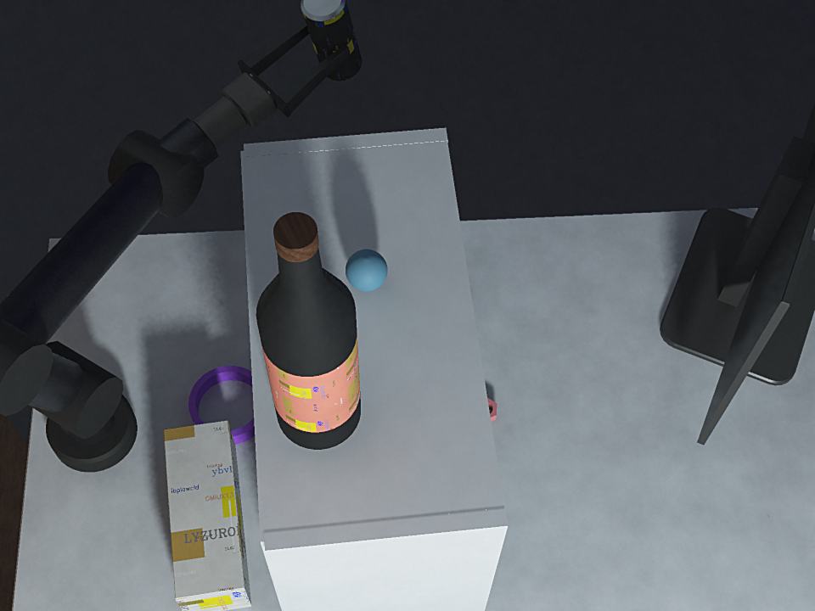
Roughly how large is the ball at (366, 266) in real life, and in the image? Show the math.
True size ≈ 3.8 cm
Edges: (366, 249), (366, 290)
Apparent size = 290 − 249 = 41 px
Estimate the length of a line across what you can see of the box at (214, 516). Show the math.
True size ≈ 7.7 cm
Edges: (170, 521), (242, 513)
Apparent size = √((242 − 170)² + (521 − 513)²) = 72 px
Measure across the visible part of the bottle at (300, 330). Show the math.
True size ≈ 7.2 cm
Edges: (260, 333), (355, 327)
Apparent size = √((355 − 260)² + (333 − 327)²) = 95 px
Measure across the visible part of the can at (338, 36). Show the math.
True size ≈ 5.2 cm
Edges: (312, 43), (354, 32)
Apparent size = √((354 − 312)² + (43 − 32)²) = 43 px
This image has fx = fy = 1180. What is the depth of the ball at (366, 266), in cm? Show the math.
Distance from the camera = focal length × true size / apparent size = 1180 × 3.8 / 41 = 109.4 cm
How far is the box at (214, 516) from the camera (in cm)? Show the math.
Distance from the camera = focal length × true size / apparent size = 1180 × 7.7 / 72 = 126.2 cm
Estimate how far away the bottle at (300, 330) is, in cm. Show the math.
Distance from the camera = focal length × true size / apparent size = 1180 × 7.2 / 95 = 89.4 cm
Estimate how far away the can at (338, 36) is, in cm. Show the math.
Distance from the camera = focal length × true size / apparent size = 1180 × 5.2 / 43 = 142.7 cm
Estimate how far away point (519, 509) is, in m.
1.348
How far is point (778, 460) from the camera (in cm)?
138.1
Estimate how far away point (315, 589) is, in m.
1.118
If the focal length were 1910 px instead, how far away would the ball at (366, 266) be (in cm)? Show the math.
Distance from the camera = focal length × true size / apparent size = 1910 × 3.8 / 41 = 177.0 cm
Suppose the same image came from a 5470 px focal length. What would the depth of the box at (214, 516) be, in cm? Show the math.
Distance from the camera = focal length × true size / apparent size = 5470 × 7.7 / 72 = 585.0 cm
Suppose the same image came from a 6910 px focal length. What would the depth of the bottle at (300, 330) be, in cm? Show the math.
Distance from the camera = focal length × true size / apparent size = 6910 × 7.2 / 95 = 523.7 cm
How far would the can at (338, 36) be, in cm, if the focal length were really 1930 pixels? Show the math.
Distance from the camera = focal length × true size / apparent size = 1930 × 5.2 / 43 = 233.4 cm
